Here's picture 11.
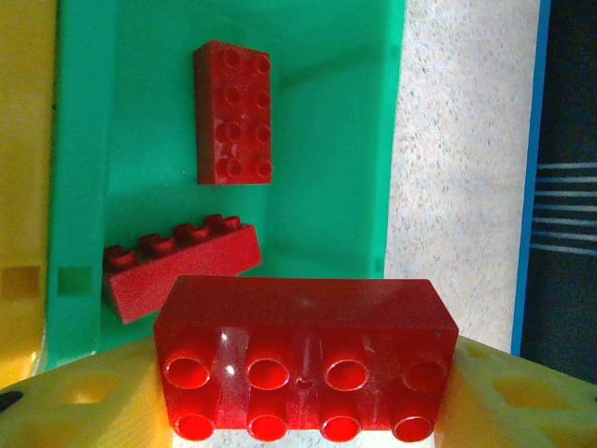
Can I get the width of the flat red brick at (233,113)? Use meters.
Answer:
0.03
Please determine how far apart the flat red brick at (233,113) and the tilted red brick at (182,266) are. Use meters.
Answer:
0.07
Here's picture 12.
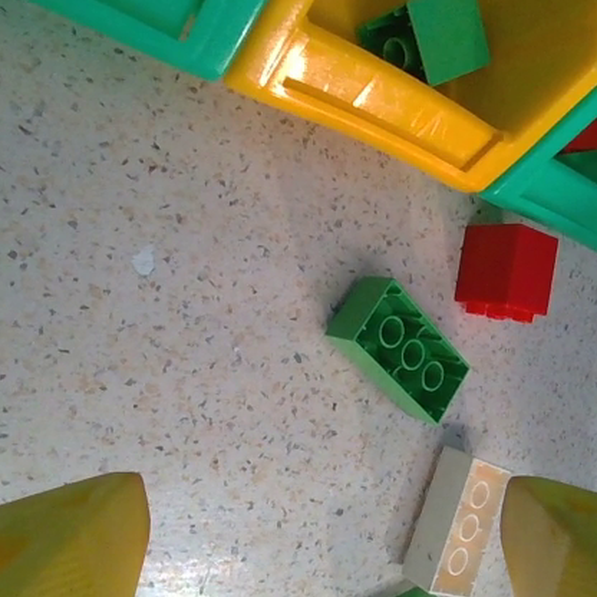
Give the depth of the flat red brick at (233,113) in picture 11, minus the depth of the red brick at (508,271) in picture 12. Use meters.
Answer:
-0.09
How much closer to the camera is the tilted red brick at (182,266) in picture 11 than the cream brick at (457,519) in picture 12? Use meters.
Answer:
0.11
